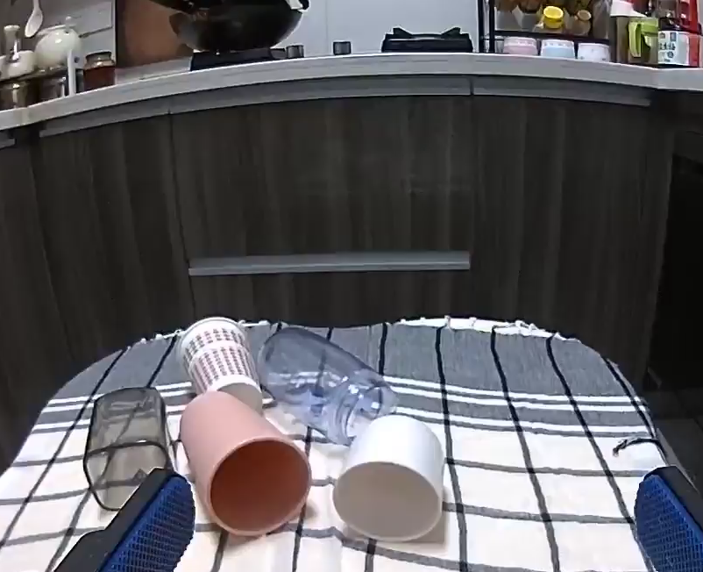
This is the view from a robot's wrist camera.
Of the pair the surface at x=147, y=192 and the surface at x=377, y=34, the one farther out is the surface at x=377, y=34.
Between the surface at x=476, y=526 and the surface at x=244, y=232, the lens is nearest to the surface at x=476, y=526.
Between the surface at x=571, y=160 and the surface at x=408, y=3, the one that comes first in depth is the surface at x=571, y=160.
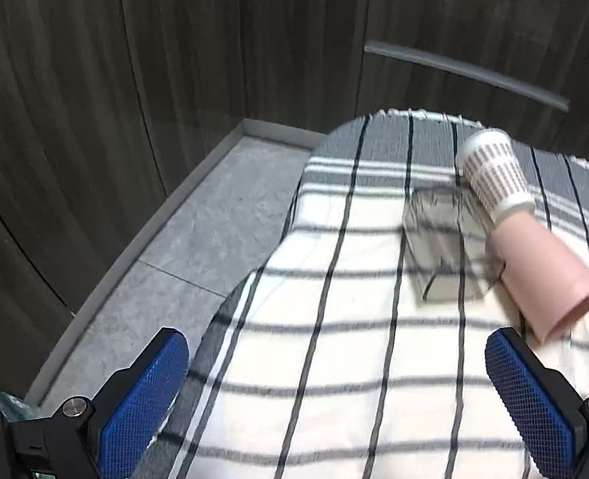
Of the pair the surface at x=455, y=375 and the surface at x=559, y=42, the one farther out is the surface at x=559, y=42.
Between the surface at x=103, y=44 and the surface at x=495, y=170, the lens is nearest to the surface at x=495, y=170.
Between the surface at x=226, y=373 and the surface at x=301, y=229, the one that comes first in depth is the surface at x=226, y=373.
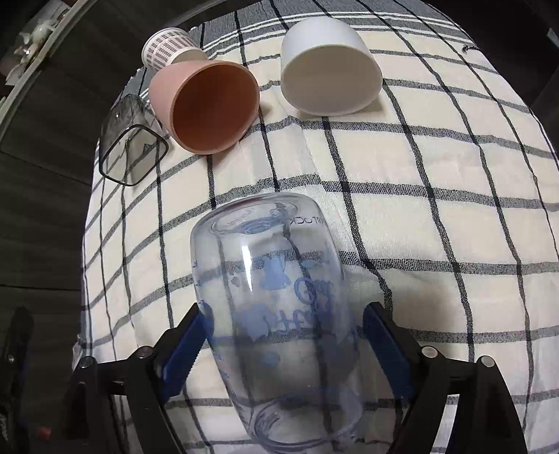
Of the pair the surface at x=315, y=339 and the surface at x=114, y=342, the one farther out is the surface at x=114, y=342.
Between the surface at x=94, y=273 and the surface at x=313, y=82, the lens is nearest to the surface at x=313, y=82.
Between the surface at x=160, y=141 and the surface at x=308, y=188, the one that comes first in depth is the surface at x=308, y=188.
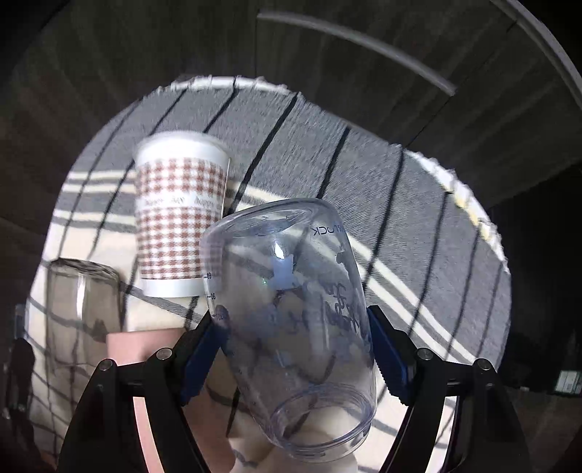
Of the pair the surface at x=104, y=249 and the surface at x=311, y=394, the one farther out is the surface at x=104, y=249.
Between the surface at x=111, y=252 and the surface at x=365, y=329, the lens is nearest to the surface at x=365, y=329.
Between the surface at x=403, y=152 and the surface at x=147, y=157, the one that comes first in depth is the surface at x=147, y=157.
